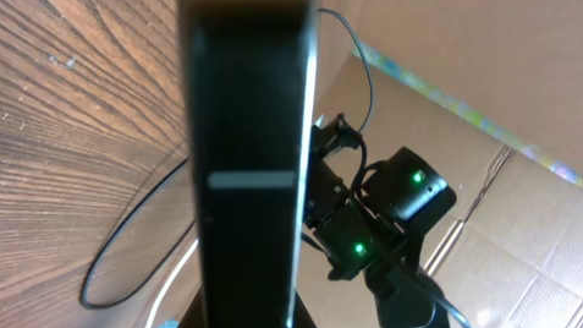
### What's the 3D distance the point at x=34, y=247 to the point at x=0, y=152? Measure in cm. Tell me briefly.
That's roughly 10.0 centimetres.

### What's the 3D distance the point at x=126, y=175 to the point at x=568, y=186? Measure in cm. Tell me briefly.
That's roughly 103.0 centimetres.

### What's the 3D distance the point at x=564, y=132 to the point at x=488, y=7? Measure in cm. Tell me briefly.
That's roughly 34.4 centimetres.

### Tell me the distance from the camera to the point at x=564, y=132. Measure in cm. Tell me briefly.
Somewhere near 81.1 centimetres.

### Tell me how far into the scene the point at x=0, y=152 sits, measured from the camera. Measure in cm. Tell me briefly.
That's 17.3 centimetres.

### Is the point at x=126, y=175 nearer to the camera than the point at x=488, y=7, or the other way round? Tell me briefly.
The point at x=126, y=175 is in front.

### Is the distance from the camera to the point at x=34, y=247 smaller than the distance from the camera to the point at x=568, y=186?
Yes

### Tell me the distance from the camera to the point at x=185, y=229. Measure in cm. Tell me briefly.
About 56.0 centimetres from the camera.

